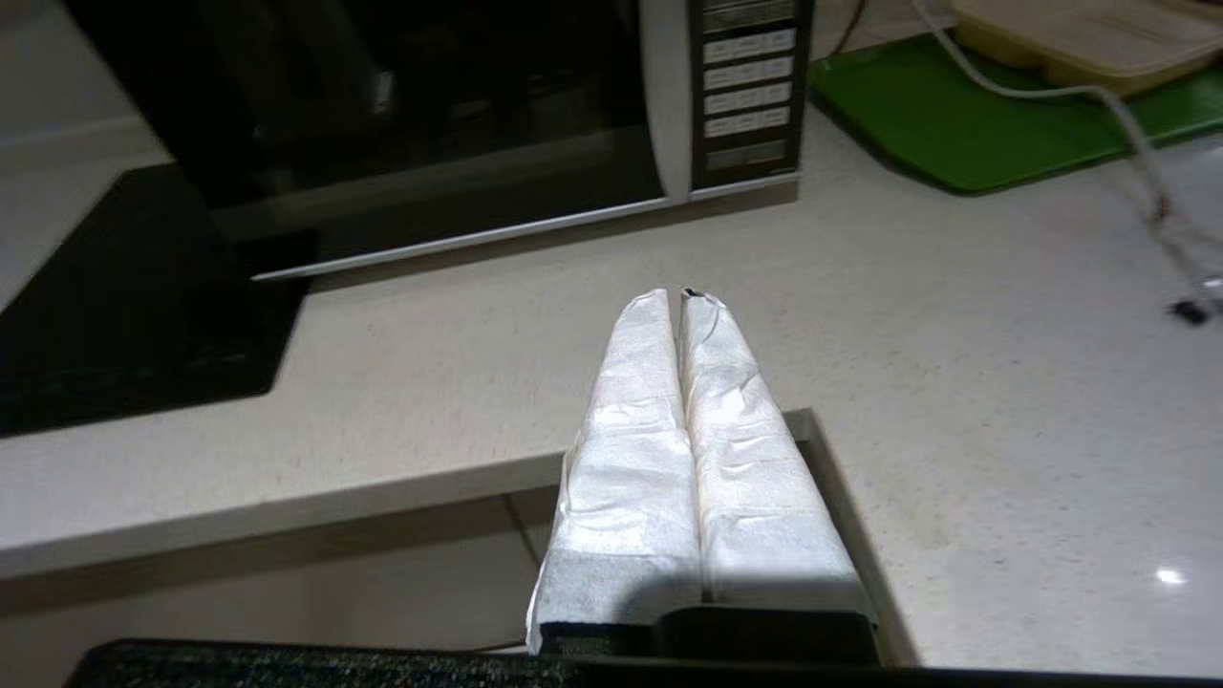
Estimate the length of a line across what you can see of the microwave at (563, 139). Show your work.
Physical size ≈ 47.8 cm
Opposite edges: (160, 139), (800, 139)
Size in pixels = 800 − 160 = 640 px
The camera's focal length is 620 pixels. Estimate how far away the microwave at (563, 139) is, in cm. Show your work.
Depth = focal length × physical size / size in pixels = 620 × 47.8 / 640 = 46.3 cm
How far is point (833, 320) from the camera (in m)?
0.45
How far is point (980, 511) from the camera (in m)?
0.34
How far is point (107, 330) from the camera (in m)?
0.57
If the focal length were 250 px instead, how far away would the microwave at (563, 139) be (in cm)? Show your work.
Depth = focal length × physical size / size in pixels = 250 × 47.8 / 640 = 18.7 cm
